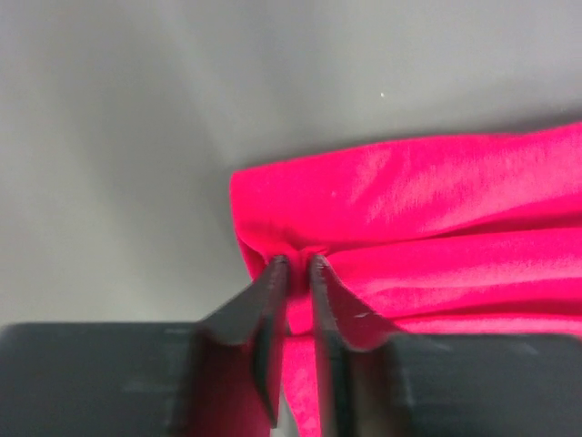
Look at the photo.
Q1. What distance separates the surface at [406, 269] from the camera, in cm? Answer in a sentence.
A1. Measured from the camera, the surface at [406, 269] is 14.4 cm away.

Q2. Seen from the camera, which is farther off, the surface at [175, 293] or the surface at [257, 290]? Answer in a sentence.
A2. Between the surface at [175, 293] and the surface at [257, 290], the greater distance from the camera belongs to the surface at [175, 293].

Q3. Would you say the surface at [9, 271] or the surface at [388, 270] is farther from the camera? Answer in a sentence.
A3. Comparing the surface at [388, 270] and the surface at [9, 271], the more distant object is the surface at [9, 271].

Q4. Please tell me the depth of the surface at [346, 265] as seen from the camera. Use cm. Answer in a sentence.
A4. The surface at [346, 265] is at a depth of 14.7 cm.

